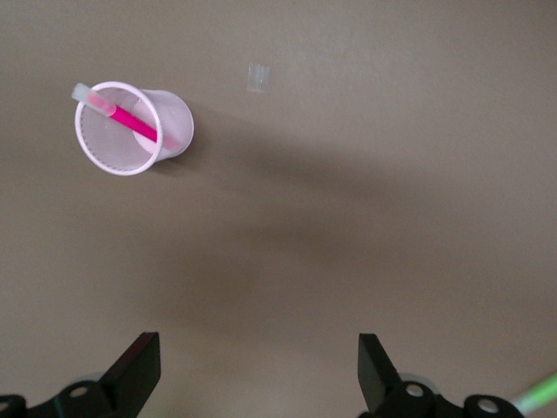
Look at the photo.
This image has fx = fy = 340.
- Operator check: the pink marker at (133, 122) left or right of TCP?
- Left, no doubt.
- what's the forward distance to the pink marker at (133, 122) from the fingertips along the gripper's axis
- Roughly 19.1 cm.
